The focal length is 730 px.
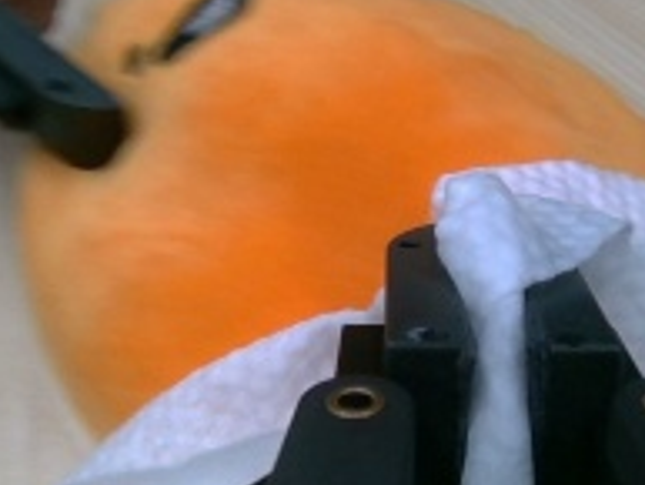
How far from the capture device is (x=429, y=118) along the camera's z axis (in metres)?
0.114

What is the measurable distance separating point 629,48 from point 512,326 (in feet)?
0.779

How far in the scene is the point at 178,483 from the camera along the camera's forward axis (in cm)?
9.1

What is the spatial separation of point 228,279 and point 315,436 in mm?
50

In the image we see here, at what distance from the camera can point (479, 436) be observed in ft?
0.254

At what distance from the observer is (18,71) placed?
131 millimetres

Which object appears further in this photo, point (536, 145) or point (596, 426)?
point (536, 145)

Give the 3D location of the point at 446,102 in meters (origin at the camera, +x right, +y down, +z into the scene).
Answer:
(0.020, -0.023, 0.116)

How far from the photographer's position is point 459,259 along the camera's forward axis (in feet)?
0.293

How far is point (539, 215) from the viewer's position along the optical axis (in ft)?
0.315

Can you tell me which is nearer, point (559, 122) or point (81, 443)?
point (559, 122)

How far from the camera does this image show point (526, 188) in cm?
10.6

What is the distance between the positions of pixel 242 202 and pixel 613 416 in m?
0.068

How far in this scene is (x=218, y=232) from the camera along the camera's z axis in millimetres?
114

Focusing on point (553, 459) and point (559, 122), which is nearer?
point (553, 459)

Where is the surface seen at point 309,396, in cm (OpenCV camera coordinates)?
(-0.1, 1.5, 7.1)

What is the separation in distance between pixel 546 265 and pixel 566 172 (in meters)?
0.028
